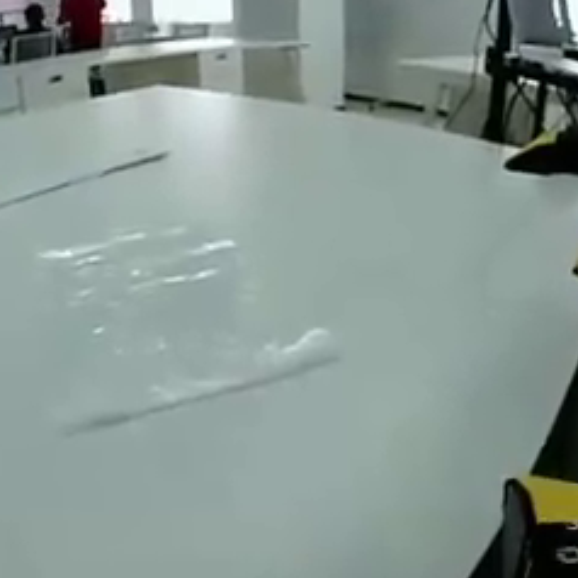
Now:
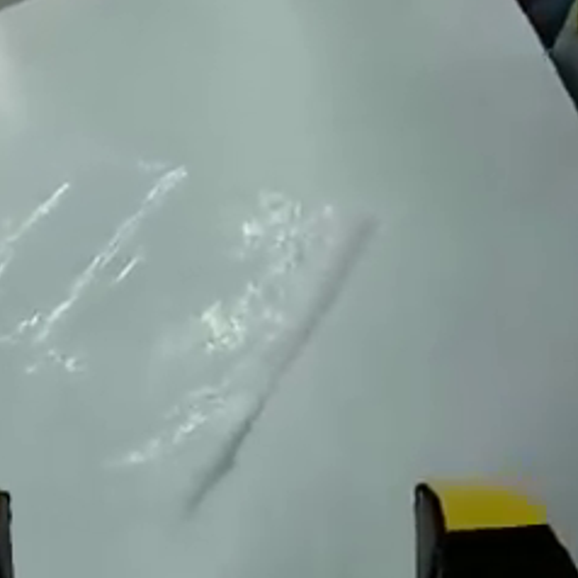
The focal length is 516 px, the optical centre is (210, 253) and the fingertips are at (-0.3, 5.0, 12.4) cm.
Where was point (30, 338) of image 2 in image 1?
[78, 302]
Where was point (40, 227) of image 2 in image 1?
[143, 242]
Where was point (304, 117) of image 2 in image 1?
[365, 276]
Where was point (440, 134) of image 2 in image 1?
[445, 332]
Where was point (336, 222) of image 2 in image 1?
[322, 341]
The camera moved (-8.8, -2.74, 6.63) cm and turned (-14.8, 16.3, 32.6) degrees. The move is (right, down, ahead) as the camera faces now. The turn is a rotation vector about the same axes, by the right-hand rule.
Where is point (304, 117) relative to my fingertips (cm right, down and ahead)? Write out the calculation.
Match in image 1: (365, 276)
Lens distortion: small
Corrected for the turn = (365, 276) rotated by (14.8, -16.3, -32.6) degrees = (174, 102)
Disparity in x = 174 - 304 = -130 px
Pixels from centre = 174 - 210 = -36 px
Depth = (focal length · move right - pixels from centre · move ahead) / disparity = (516 · (-8.8) - (-36) · 6.63) / (-130) = (-4540.8 - (-238.68)) / (-130) = -4302.12 / (-130) = 33.1 cm
Right of the camera ≈ 6.3 cm
Down from the camera ≈ -9.0 cm
From the fingertips = (right, down, depth) - fingertips = (6.3, -9.0, 33.1) - (-0.3, 5.0, 12.4) = (6.6, -14.0, 20.7) cm
Would the fingertips close on that exact spot? no
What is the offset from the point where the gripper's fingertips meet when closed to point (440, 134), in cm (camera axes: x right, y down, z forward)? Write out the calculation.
Match in image 1: (445, 332)
Lens distortion: large, but it mostly cancels out here
Corrected for the turn = (445, 332) rotated by (14.8, -16.3, -32.6) degrees = (263, 112)
Disparity in x = 263 - 440 = -177 px
Pixels from centre = 263 - 210 = 53 px
Depth = (focal length · move right - pixels from centre · move ahead) / disparity = (516 · (-8.8) - 53 · 6.63) / (-177) = (-4540.8 - 351.39) / (-177) = -4892.19 / (-177) = 27.6 cm
Right of the camera ≈ 13.5 cm
Down from the camera ≈ -7.0 cm
From the fingertips = (right, down, depth) - fingertips = (13.5, -7.0, 27.6) - (-0.3, 5.0, 12.4) = (13.8, -12.0, 15.2) cm
Would the fingertips close on that exact spot? no
